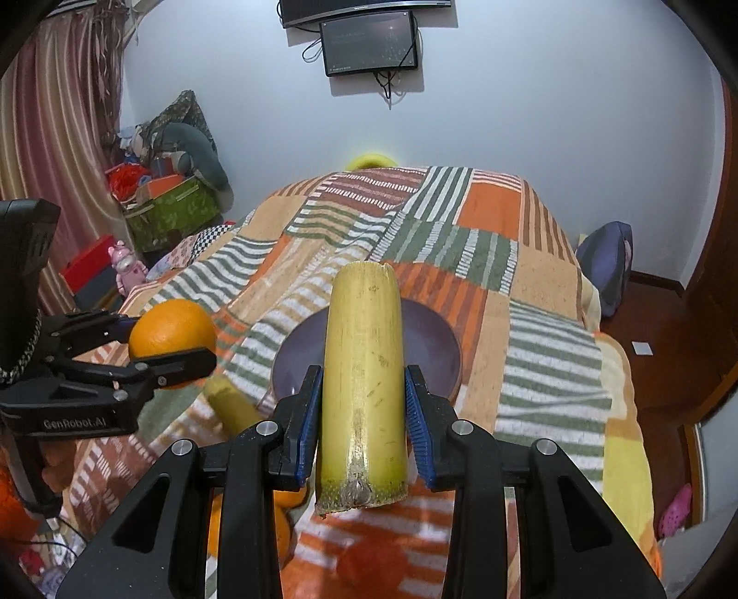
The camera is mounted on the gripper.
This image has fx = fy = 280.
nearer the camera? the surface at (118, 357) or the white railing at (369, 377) This image doesn't seem to have a white railing in it.
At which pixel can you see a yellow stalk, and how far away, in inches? (363, 383), 3.8 in
